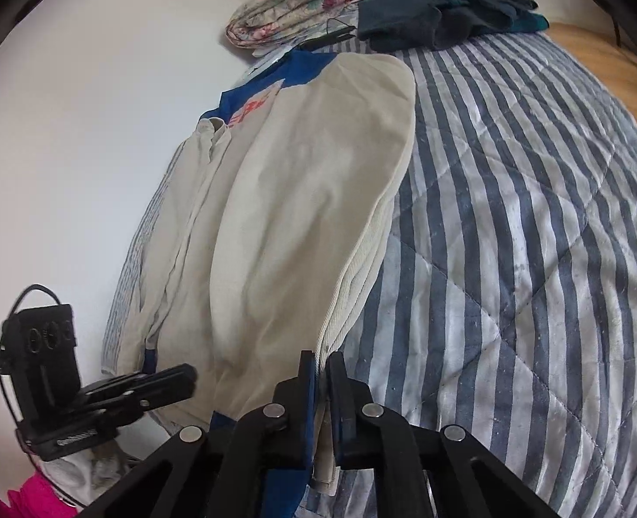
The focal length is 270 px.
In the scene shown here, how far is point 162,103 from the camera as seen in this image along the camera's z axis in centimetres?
70.8

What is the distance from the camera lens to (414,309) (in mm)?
140

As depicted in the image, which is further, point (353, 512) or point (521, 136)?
point (521, 136)

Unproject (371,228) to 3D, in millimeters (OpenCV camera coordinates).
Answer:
(31, -18, 156)

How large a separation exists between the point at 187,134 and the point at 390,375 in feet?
3.214

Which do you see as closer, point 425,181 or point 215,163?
point 425,181

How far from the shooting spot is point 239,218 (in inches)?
9.11

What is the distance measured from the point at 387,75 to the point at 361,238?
18.9cm

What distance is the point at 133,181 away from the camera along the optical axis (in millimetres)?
644

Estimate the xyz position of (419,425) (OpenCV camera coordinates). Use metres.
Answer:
(0.053, 0.084, 0.112)

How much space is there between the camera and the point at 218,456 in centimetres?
5.6

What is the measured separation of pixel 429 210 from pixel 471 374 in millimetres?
101

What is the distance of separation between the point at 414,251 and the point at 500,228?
0.055 metres

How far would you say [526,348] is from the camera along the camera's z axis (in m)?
0.097

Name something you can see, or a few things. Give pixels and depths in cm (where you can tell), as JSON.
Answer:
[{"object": "striped bed", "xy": [531, 246], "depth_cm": 11.3}, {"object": "cream jacket", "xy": [296, 228]}]

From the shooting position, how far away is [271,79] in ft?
1.644

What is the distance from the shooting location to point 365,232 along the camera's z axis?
0.154 m

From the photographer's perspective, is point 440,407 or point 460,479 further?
point 440,407
